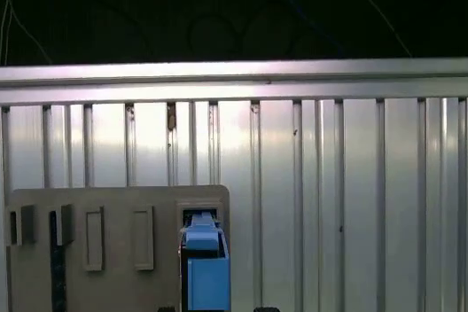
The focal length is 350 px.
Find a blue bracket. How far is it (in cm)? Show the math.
Position in the image: (208, 273)
Endpoints: (188, 262), (229, 260)
Apparent span = √((229 - 188)² + (262 - 260)²) = 41 px
Real span ≈ 2.1 cm
Distance from the camera = focal length × real span / apparent span = 350 × 2.1 / 41 = 17.9 cm
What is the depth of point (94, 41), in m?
1.15
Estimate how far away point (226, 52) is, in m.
1.15
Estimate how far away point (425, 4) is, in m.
1.15
